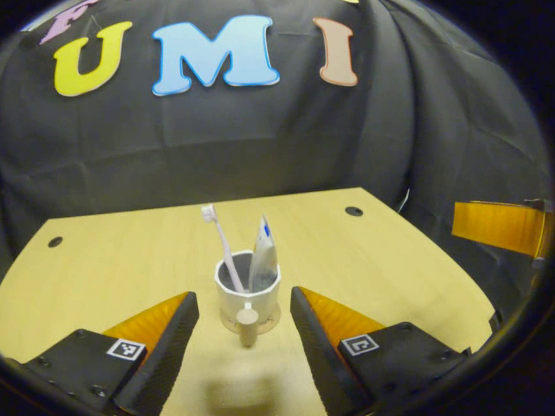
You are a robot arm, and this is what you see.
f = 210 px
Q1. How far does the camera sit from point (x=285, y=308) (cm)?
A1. 31.8

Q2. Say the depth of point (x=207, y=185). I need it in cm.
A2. 66.2

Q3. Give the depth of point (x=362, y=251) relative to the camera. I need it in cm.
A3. 45.8

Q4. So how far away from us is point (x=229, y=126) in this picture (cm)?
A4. 59.0

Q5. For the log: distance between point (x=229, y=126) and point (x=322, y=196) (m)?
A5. 0.400

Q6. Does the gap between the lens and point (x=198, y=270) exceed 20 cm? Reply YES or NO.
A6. YES

